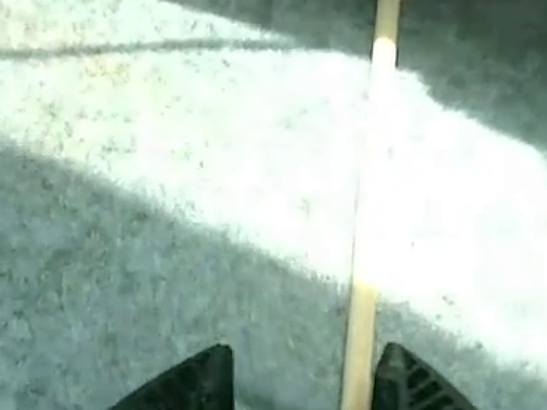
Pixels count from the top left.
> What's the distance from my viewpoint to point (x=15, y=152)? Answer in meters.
0.177 m
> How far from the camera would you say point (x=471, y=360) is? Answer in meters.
0.141 m
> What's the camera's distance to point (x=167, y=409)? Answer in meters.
0.107 m
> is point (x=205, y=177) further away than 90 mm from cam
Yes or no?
Yes
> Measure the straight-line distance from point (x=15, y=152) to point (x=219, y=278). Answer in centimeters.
6.6 cm
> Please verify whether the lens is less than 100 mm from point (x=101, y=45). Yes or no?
No
